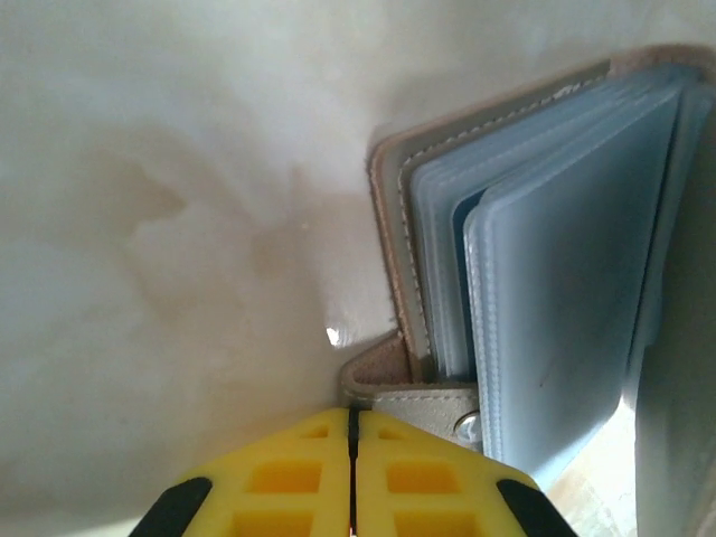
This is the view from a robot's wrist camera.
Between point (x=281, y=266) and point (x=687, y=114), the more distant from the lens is point (x=687, y=114).
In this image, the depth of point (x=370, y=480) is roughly 6.3 cm.
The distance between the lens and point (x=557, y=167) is 8.2 cm.
